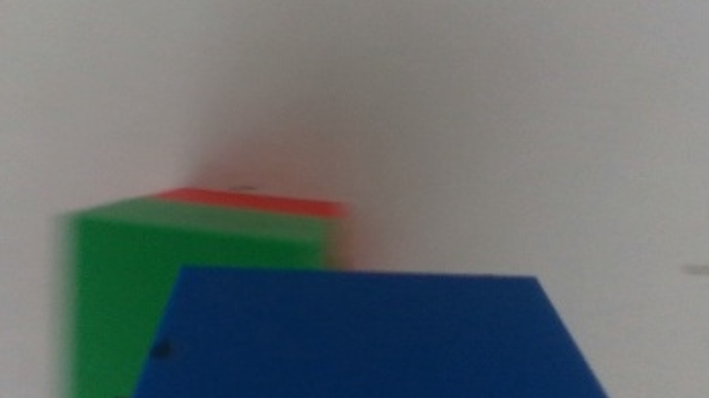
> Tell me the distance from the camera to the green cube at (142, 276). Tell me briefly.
Looks like 175 mm.
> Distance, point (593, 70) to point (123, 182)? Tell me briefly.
roughly 142 mm
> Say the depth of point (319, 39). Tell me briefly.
Approximately 274 mm.
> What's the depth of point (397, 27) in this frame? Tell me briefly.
Somewhere near 273 mm.
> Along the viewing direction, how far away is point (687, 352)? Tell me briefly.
Depth: 273 mm.
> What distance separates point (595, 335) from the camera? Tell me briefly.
Somewhere near 274 mm.
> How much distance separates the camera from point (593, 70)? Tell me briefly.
I'd estimate 271 mm.
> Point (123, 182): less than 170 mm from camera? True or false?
false
